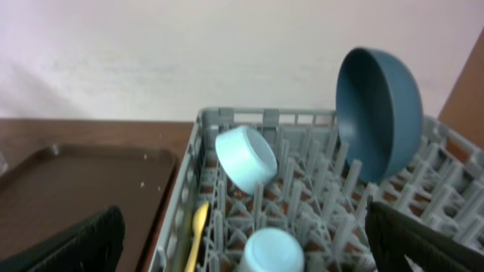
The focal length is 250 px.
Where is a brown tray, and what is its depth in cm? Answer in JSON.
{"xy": [72, 180], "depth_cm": 45.3}
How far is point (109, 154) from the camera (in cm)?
52.3
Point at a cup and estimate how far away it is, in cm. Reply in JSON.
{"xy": [246, 156], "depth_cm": 36.4}
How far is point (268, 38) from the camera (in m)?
0.550
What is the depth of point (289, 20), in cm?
53.1
